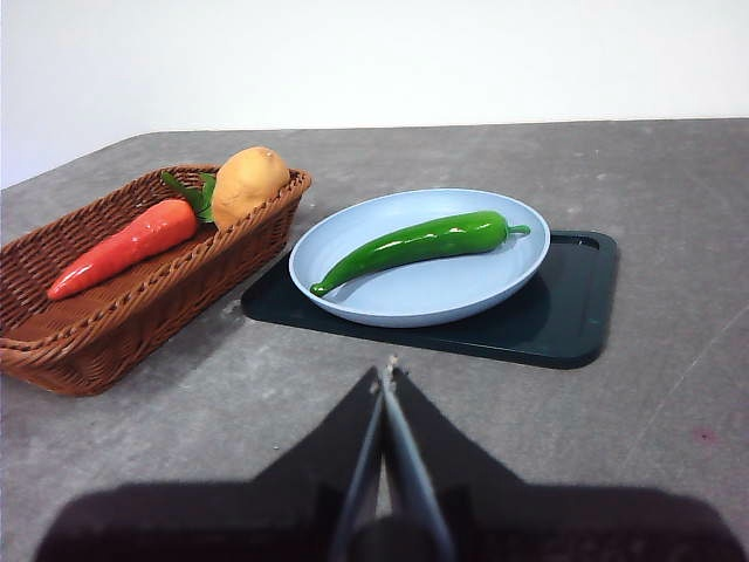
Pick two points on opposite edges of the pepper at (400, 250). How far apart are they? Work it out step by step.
Actual size ≈ 14.0 cm
Opposite edges: (330, 269), (507, 223)
Apparent size = √((507 - 330)² + (269 - 223)²) = 183 px
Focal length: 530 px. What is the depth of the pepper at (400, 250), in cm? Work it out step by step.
Distance from the camera = focal length × actual size / apparent size = 530 × 14.0 / 183 = 40.5 cm
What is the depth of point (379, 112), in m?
0.774
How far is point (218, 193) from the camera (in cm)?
44.9
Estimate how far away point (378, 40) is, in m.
0.715
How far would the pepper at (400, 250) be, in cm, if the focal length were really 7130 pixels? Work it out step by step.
Distance from the camera = focal length × actual size / apparent size = 7130 × 14.0 / 183 = 545.5 cm
